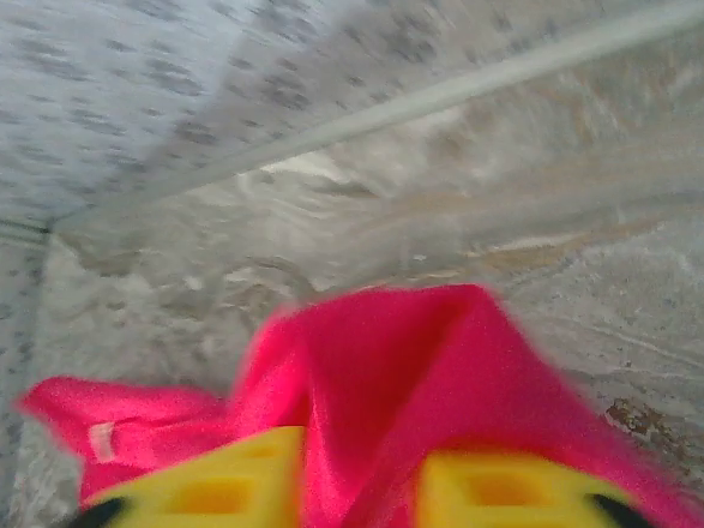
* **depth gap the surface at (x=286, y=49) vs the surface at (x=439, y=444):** 0.25 m
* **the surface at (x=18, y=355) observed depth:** 0.69 m
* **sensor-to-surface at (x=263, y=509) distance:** 0.06 m
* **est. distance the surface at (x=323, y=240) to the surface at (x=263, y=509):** 0.32 m
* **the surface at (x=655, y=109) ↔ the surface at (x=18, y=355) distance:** 0.82 m
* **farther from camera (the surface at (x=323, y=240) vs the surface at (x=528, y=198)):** The surface at (x=323, y=240)
